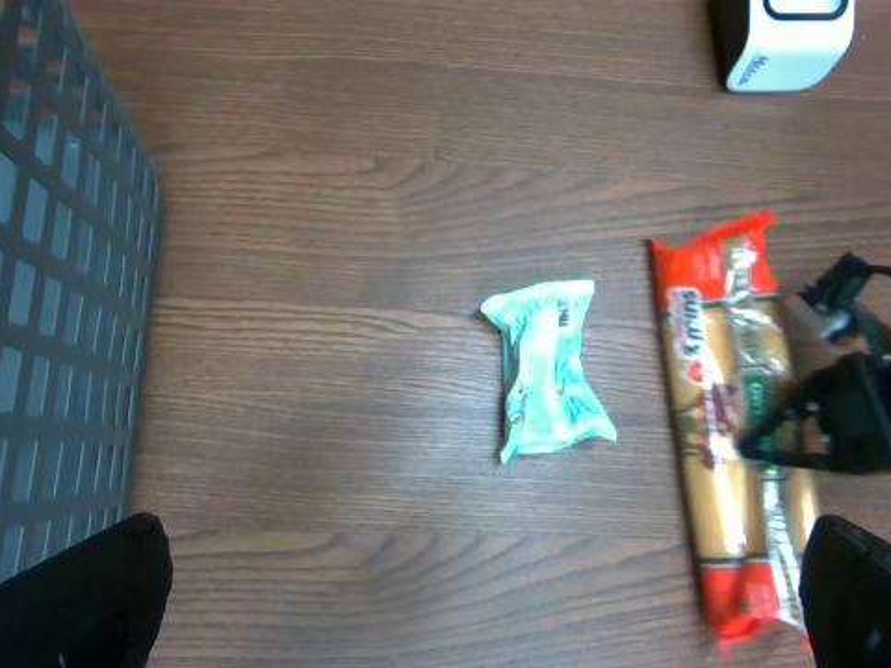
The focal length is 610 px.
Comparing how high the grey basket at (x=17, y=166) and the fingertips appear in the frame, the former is higher.
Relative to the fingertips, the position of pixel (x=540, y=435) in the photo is higher.
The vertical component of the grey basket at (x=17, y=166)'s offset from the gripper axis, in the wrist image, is 2.6 centimetres up.
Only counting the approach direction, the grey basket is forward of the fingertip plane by 18.6 centimetres.
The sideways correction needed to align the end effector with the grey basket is 19.4 centimetres left.
